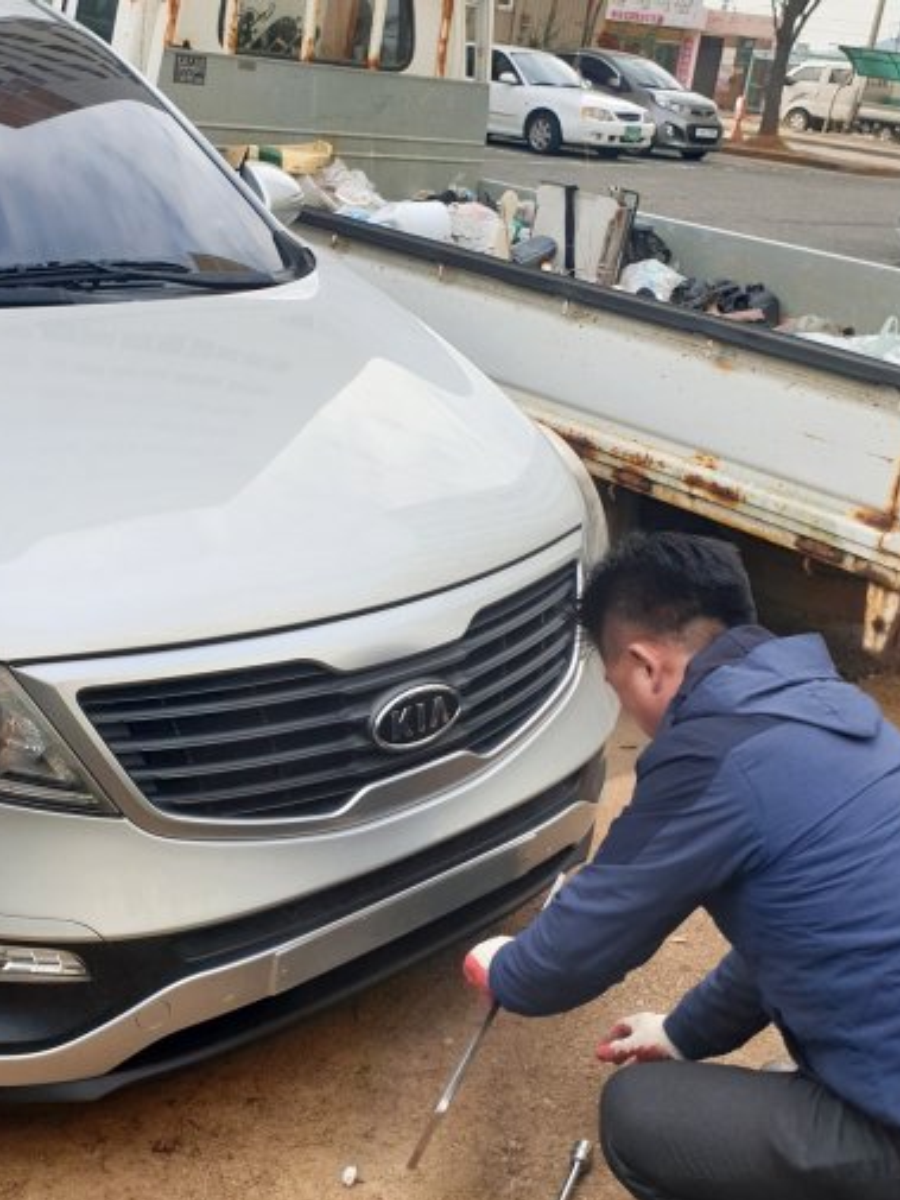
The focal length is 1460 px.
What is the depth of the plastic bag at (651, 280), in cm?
607.4
